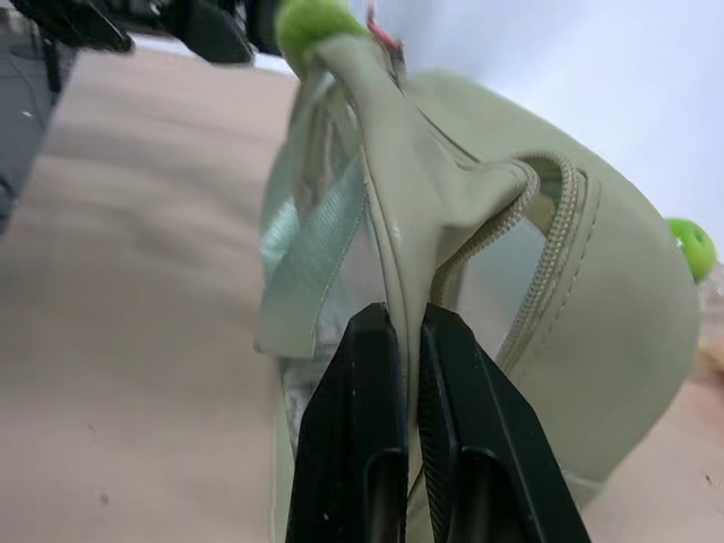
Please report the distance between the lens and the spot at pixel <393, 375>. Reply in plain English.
0.069 m.
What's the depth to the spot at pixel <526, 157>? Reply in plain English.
Approximately 0.098 m.
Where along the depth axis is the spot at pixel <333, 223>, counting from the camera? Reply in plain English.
The camera is 0.136 m from the spot at pixel <333, 223>.
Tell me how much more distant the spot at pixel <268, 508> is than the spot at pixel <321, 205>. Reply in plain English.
Around 0.044 m deeper.
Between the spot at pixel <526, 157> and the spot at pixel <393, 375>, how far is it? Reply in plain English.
0.060 m or so.
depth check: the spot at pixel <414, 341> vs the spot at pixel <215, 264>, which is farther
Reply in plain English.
The spot at pixel <215, 264> is more distant.
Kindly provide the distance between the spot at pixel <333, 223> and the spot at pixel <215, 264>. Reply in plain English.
0.191 m
